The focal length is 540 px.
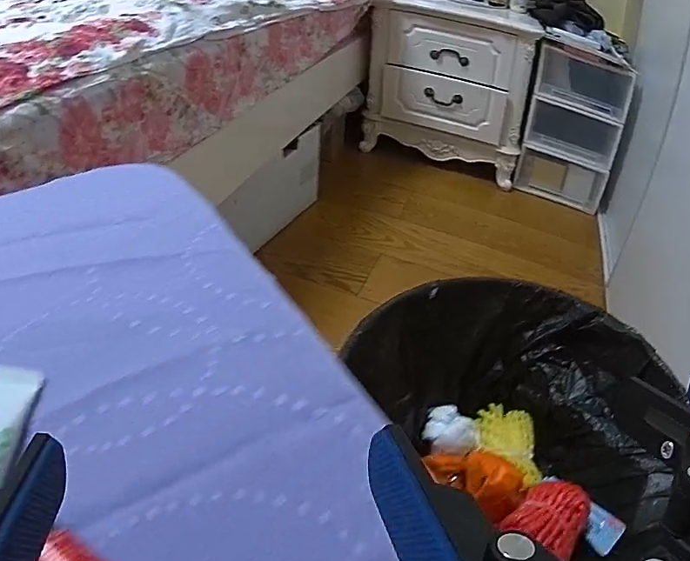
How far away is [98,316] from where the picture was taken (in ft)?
0.727

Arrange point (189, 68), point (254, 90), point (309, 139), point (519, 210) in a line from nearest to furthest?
point (189, 68) → point (254, 90) → point (309, 139) → point (519, 210)

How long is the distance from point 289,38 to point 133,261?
0.976m

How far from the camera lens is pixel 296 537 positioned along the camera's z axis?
15.5cm

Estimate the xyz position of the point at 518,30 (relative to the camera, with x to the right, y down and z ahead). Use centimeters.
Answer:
(55.9, -73.8, 143.1)

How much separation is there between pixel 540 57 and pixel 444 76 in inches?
12.73

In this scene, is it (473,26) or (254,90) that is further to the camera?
(473,26)

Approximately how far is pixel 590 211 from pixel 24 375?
1.829m

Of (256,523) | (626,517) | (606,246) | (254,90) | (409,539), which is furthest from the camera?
(606,246)

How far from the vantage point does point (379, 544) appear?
15.6cm

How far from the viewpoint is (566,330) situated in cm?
39.5

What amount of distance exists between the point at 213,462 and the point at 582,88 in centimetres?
170.9

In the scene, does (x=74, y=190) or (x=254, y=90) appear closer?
(x=74, y=190)

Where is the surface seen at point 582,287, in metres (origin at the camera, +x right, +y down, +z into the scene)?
(0.665, 0.012, 1.376)

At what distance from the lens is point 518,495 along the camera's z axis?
12.67 inches

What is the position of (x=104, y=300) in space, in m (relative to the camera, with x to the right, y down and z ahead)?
(-0.111, 0.009, 0.230)

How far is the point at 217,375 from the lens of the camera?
0.203 meters

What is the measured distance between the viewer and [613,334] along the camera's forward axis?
375 millimetres

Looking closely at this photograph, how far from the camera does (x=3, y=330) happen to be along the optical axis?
0.682 feet

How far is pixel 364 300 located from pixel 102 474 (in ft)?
3.524

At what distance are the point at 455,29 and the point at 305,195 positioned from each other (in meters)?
0.707

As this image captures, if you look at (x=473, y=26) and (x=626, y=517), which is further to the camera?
(x=473, y=26)

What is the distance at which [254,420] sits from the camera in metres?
0.189
